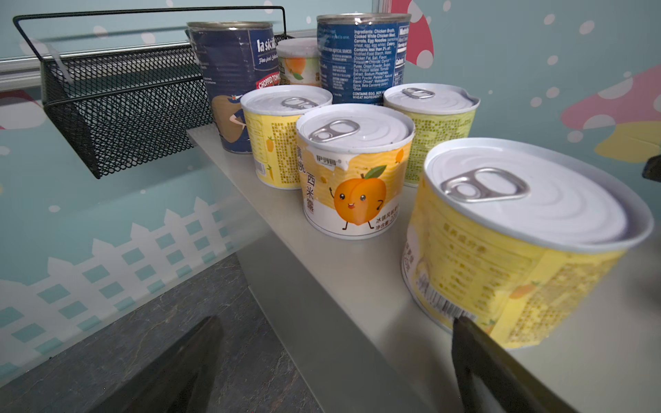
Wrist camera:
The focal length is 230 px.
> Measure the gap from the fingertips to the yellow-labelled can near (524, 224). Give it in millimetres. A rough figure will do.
Approximately 79 mm.
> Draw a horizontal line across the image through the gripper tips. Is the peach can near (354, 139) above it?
Yes.
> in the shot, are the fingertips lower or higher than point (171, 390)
Higher.
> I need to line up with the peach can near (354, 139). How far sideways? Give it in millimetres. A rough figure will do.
13 mm to the right.
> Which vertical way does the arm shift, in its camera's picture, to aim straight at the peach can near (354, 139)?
Up.
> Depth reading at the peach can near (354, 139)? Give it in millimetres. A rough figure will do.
Approximately 134 mm.
